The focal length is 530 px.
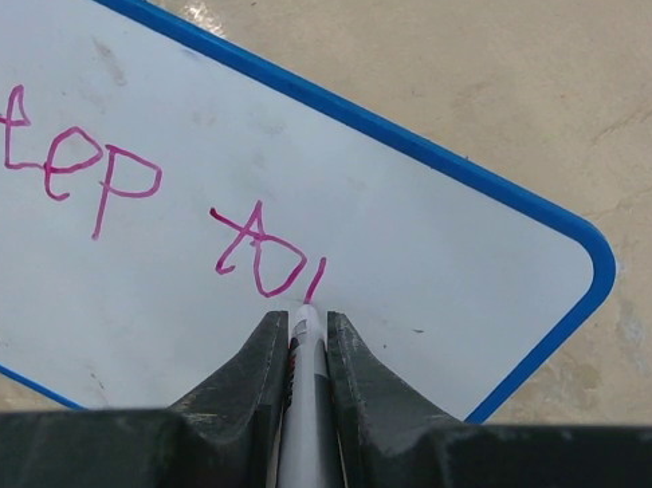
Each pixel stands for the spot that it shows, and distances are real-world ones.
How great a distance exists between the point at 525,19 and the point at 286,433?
0.294 m

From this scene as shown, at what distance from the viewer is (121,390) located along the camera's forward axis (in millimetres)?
251

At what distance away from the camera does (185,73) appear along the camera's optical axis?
6.47 inches

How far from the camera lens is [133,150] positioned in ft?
0.600

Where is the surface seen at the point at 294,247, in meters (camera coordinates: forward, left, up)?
(0.185, 0.011, -0.001)

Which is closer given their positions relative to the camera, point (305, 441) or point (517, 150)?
point (305, 441)

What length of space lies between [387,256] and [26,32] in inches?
5.52

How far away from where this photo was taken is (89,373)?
9.89 inches

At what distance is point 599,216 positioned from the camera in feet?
0.961

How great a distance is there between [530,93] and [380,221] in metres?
0.180

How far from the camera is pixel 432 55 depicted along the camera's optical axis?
0.304 metres

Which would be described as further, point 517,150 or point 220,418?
point 517,150

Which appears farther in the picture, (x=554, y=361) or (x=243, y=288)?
(x=554, y=361)

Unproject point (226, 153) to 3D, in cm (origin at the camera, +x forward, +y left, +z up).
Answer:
(17.4, 3.3, 3.0)

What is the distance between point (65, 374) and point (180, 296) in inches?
3.79

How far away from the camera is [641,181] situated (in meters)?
0.296

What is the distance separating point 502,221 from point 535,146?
0.156 m

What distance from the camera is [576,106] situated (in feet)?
0.987

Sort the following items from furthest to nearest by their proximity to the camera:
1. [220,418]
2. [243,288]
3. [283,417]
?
[243,288]
[283,417]
[220,418]

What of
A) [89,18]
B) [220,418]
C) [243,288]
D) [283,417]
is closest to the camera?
[220,418]

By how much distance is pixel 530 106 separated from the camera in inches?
11.83

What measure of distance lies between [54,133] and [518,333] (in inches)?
7.01

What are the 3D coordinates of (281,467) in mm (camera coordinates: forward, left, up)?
(88, 8, -38)
